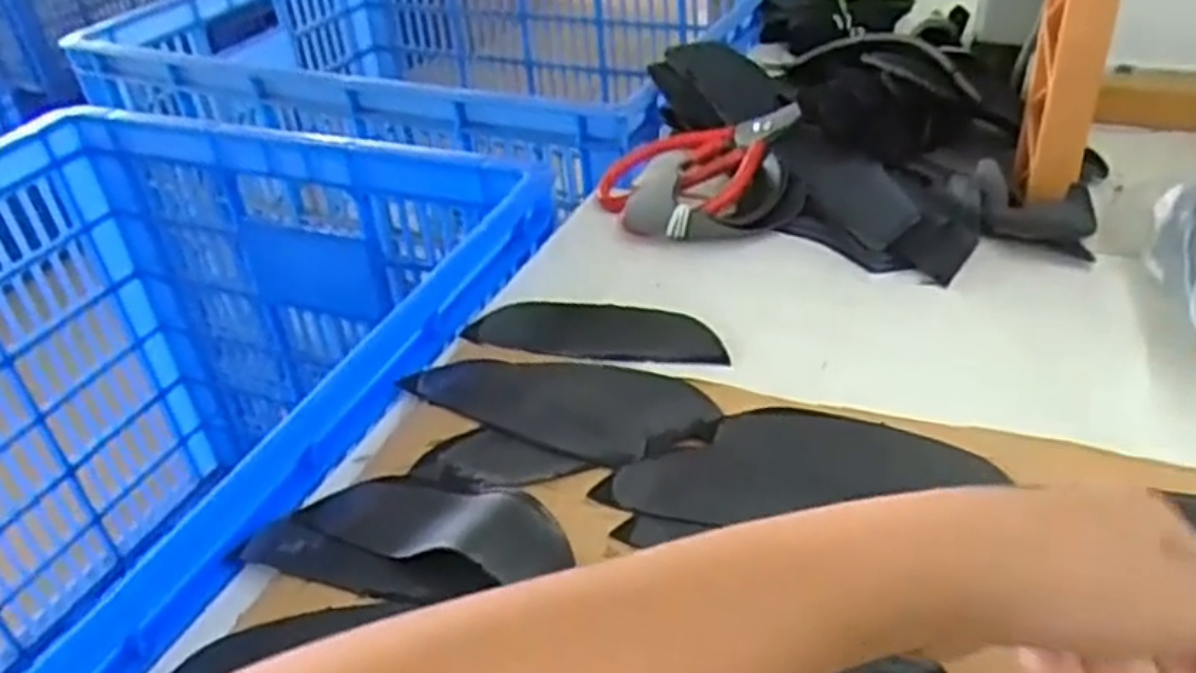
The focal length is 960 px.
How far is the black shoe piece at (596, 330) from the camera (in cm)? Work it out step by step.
Edge pixels: (462, 330), (727, 351)
Actual size ≈ 14.8 cm
Size in pixels = √((727 − 462)² + (351 − 330)²) = 266 px
Depth = focal length × actual size / size in pixels = 960 × 14.8 / 266 = 53.4 cm
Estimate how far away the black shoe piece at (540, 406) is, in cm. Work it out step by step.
Edge pixels: (402, 381), (702, 430)
Actual size ≈ 15.0 cm
Size in pixels = √((702 − 402)² + (430 − 381)²) = 304 px
Depth = focal length × actual size / size in pixels = 960 × 15.0 / 304 = 47.4 cm
